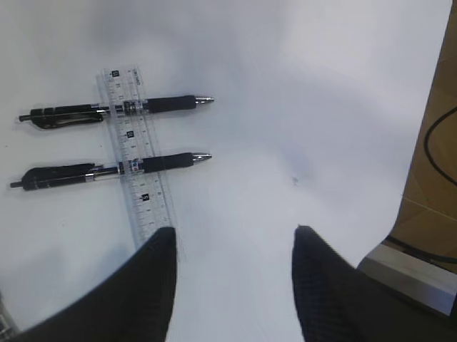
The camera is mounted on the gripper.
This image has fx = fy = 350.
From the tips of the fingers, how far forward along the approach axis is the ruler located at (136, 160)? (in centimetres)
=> Approx. 15.1 centimetres.
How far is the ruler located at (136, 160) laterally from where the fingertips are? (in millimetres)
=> Left: 74 millimetres.
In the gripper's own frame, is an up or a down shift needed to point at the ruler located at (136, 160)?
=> Down.
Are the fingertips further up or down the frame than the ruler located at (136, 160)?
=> Down.
